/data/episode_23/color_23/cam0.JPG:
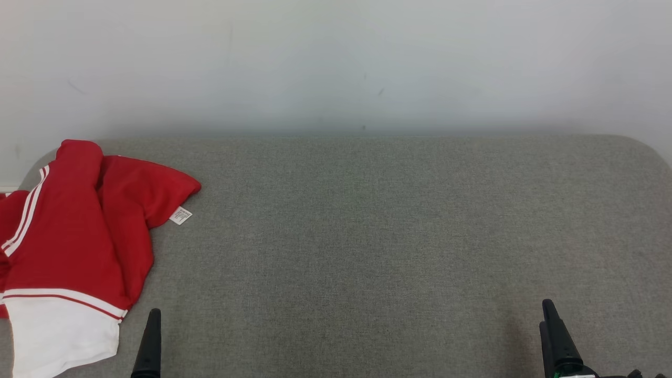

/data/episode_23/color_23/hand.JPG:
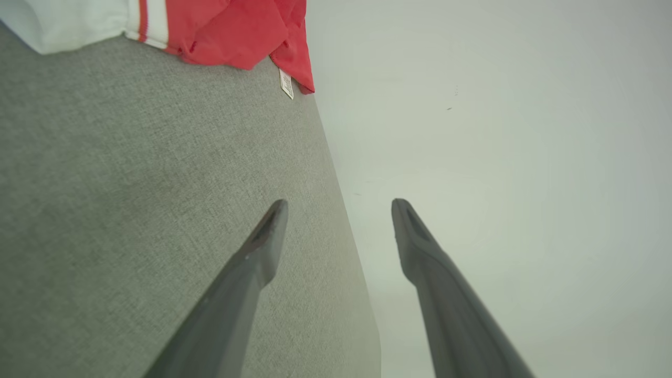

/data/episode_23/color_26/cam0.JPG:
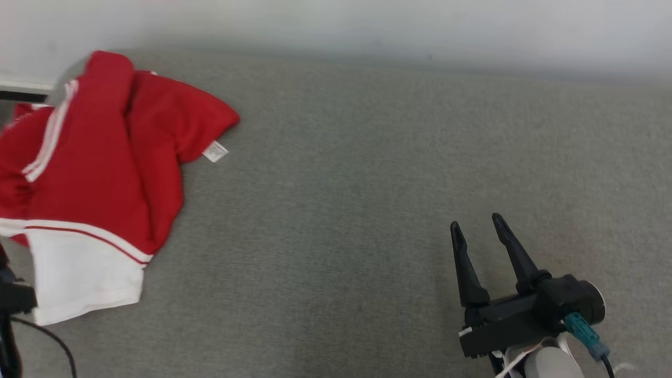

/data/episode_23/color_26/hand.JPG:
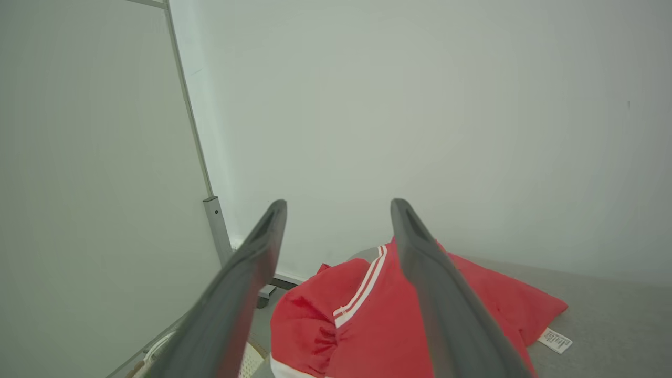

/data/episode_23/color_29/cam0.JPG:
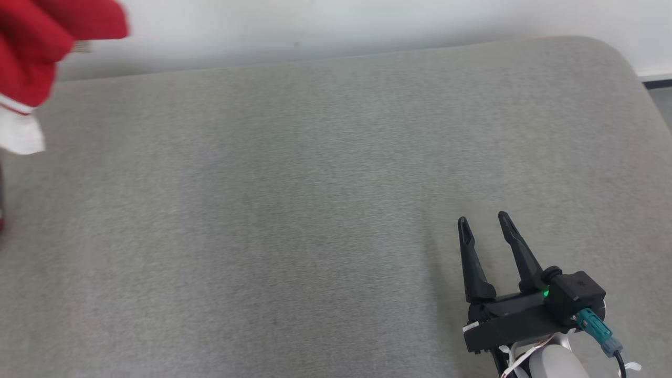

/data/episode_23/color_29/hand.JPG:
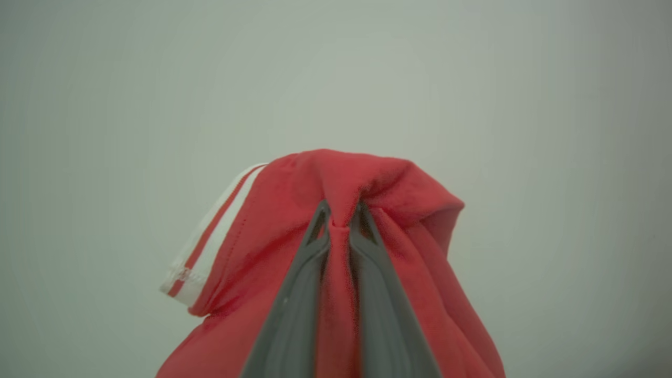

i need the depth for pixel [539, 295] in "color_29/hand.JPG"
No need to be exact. 47 cm
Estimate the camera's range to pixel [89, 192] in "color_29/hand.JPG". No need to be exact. 38 cm
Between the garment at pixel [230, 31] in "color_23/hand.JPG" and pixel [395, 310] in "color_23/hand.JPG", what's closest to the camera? the garment at pixel [230, 31] in "color_23/hand.JPG"
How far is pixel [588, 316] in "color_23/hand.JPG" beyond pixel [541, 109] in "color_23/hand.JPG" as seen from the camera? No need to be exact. 28 cm
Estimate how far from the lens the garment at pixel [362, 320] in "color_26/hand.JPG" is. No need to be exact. 29 cm
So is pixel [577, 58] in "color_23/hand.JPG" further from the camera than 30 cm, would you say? yep
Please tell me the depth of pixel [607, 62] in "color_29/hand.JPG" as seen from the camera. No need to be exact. 46 cm
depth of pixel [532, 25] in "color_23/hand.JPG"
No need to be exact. 47 cm
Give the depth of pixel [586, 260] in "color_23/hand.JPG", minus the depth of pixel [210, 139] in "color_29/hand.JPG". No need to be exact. 31 cm
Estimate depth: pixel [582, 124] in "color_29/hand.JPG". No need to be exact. 47 cm
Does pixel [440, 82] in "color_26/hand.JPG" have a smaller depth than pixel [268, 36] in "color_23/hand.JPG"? nope
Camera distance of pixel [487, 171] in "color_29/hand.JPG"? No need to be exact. 45 cm
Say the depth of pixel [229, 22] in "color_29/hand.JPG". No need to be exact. 39 cm
